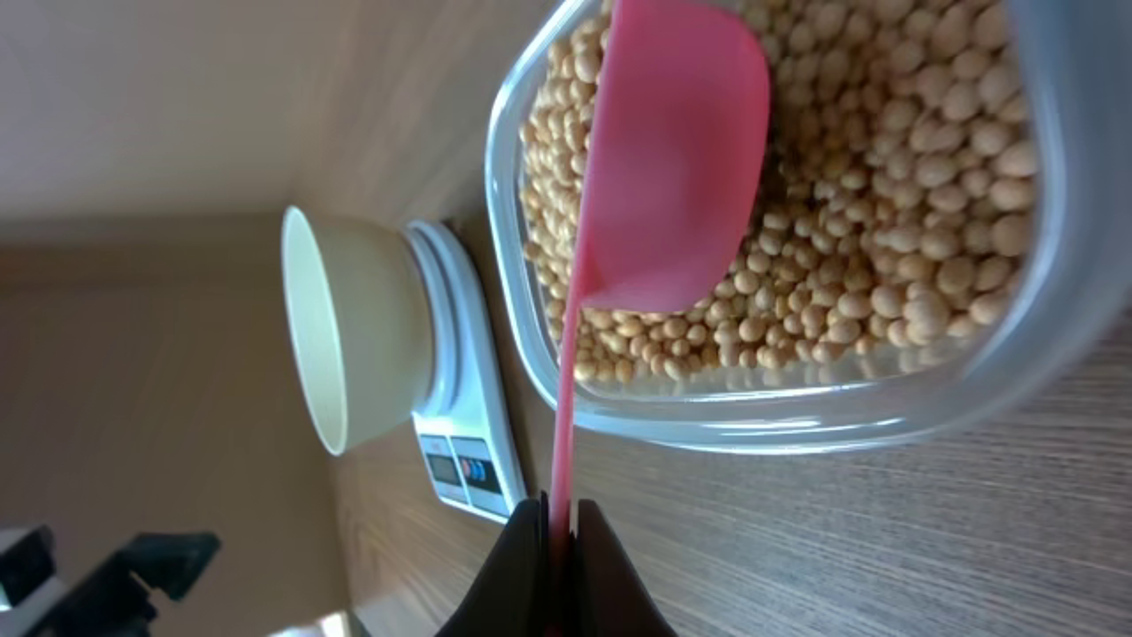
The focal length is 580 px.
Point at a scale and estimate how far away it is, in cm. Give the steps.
Pixel: (462, 423)
Edges: (418, 221), (482, 515)
Span in the image = √((482 - 418)² + (515 - 221)²) = 301 px
Actual span ≈ 21.4 cm
Depth = focal length × actual span / span in the image = 580 × 21.4 / 301 = 41.2 cm
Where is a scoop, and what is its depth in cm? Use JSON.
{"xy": [681, 108], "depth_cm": 11.0}
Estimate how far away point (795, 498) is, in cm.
20.0
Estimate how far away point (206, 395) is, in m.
1.010
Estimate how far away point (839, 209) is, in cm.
13.2
